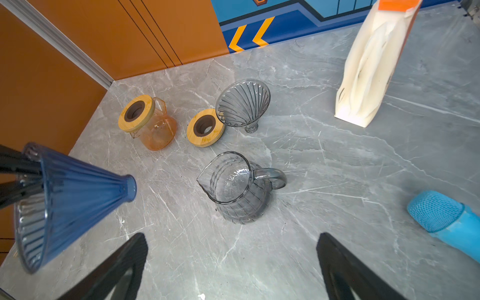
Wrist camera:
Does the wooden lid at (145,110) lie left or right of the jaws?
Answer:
Left
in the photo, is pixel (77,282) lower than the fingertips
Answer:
Yes
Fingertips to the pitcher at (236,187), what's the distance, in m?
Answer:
Roughly 0.246 metres
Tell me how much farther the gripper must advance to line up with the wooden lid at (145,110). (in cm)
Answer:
Roughly 32.5 centimetres
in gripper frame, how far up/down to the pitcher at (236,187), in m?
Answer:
0.135 metres down
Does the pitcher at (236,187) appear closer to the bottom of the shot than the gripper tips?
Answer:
No
